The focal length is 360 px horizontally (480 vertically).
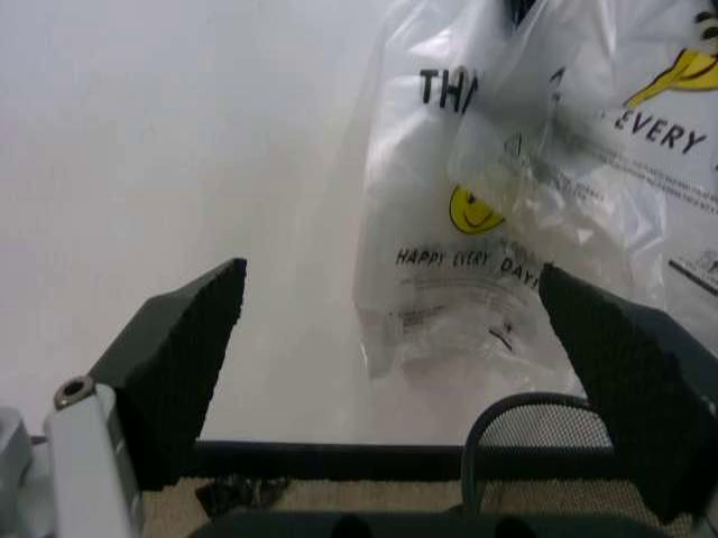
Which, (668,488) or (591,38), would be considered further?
(591,38)

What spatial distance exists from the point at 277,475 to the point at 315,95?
1.358 ft

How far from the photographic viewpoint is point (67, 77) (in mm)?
389

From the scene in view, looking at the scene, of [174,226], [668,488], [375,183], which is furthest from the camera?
[174,226]

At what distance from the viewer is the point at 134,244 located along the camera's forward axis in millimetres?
445

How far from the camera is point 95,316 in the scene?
1.521 ft

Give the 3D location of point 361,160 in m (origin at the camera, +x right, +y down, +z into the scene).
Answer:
(0.006, -0.102, 0.448)

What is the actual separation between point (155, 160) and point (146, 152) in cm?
1.1

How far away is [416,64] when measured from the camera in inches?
14.55

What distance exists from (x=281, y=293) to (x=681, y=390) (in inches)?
17.39

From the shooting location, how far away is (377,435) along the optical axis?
1.845 feet

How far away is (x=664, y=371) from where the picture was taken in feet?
0.251

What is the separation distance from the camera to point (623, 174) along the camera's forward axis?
1.172 feet

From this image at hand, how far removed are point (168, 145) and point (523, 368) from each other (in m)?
0.482

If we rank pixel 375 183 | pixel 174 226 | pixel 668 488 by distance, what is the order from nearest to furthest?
pixel 668 488, pixel 375 183, pixel 174 226

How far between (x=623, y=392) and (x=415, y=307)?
0.350 metres

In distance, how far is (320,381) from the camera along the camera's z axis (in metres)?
0.525

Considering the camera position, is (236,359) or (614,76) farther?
(236,359)

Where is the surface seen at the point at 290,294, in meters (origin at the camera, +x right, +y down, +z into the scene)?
(-0.088, 0.022, 0.484)

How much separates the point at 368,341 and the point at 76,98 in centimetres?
37.8

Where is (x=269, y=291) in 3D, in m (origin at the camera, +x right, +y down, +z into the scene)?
(-0.114, 0.020, 0.480)

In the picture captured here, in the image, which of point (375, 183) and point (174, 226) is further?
point (174, 226)

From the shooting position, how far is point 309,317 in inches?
19.55
